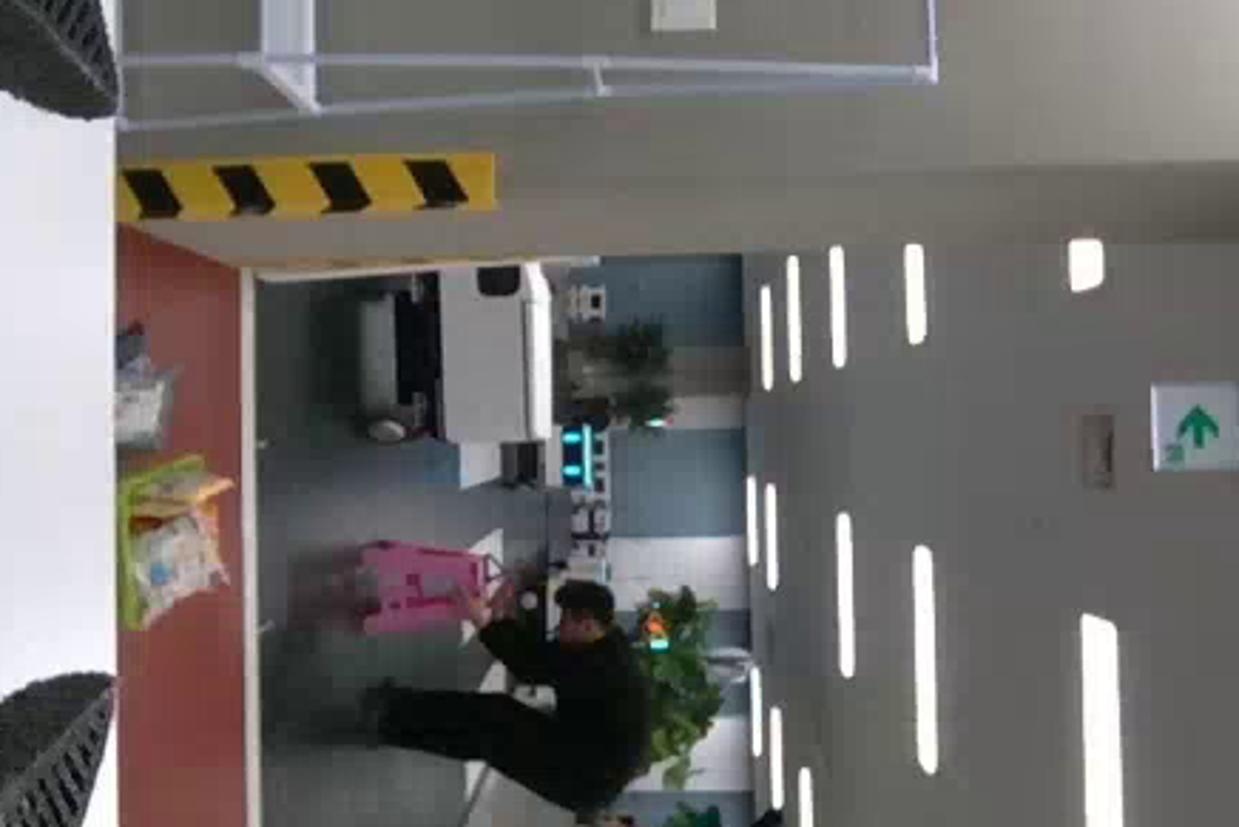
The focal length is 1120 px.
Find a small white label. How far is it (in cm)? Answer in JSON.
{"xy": [1200, 424], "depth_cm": 289.0}
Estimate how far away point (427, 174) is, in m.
2.126
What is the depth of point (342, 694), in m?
3.959
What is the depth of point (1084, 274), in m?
3.942
